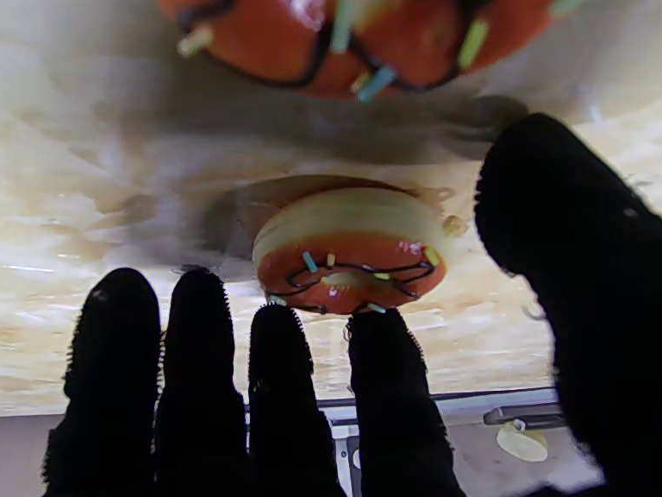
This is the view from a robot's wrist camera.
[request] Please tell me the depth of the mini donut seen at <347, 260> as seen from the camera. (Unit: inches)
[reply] 4.0 inches
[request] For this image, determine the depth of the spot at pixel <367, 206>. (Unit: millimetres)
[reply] 100 millimetres
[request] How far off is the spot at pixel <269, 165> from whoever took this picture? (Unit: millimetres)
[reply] 98 millimetres
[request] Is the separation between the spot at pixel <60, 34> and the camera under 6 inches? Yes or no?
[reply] Yes
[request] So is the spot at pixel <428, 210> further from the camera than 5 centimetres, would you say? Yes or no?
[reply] Yes
